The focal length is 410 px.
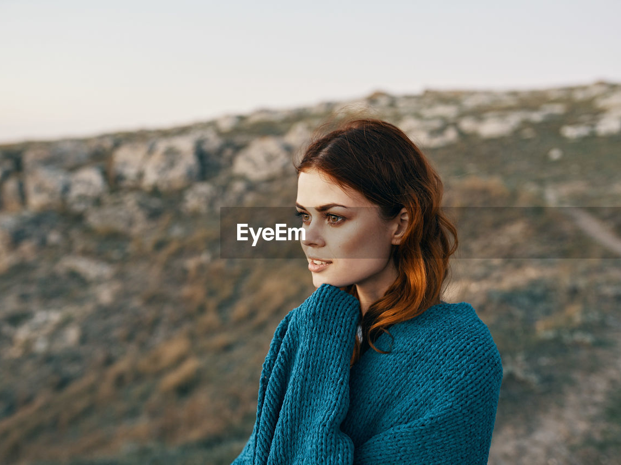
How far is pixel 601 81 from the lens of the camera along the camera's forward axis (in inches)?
1227

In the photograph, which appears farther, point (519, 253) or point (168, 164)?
point (168, 164)

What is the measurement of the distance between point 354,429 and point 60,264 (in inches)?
710

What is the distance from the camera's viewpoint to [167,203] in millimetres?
19150

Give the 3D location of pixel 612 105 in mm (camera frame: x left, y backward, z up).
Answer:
(-16689, -22265, 7006)

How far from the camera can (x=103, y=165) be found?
22.5 meters

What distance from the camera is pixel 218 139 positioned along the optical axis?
22.4 meters

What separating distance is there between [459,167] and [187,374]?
13.4 m

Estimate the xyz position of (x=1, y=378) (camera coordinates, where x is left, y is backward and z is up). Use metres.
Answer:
(8.35, -11.49, -3.96)

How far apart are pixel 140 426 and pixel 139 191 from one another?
1446 centimetres

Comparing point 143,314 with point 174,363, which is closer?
point 174,363

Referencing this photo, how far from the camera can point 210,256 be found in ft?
47.6

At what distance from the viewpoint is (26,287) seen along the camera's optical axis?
1559 cm

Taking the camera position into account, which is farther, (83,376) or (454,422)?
(83,376)

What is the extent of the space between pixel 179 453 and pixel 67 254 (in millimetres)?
13993

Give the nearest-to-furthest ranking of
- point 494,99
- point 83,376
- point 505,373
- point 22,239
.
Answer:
point 505,373, point 83,376, point 22,239, point 494,99

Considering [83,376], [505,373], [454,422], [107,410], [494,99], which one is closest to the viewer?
[454,422]

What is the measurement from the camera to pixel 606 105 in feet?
74.7

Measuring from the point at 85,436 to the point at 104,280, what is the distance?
7820 mm

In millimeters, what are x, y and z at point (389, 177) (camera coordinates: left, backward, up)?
(-316, -1652, 220)

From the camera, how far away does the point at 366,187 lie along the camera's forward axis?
5.29ft

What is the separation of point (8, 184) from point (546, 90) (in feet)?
121

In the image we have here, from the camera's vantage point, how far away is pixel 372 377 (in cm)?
153
